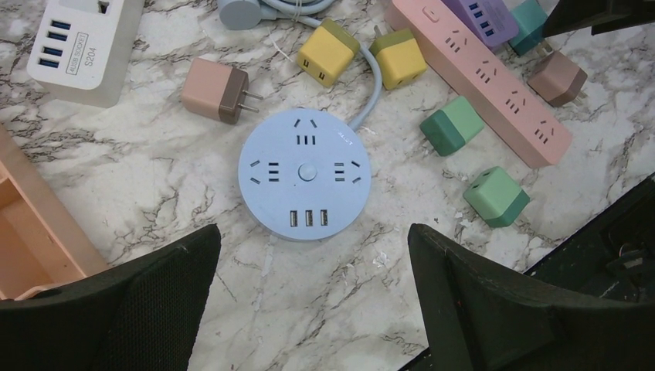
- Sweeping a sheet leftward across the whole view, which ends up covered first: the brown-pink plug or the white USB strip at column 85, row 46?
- The brown-pink plug.
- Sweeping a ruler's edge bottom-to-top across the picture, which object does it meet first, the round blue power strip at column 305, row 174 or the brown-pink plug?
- The round blue power strip.
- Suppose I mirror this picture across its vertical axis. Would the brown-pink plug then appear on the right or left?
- Right.
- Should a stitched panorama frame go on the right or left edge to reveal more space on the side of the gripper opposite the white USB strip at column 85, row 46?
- Right.
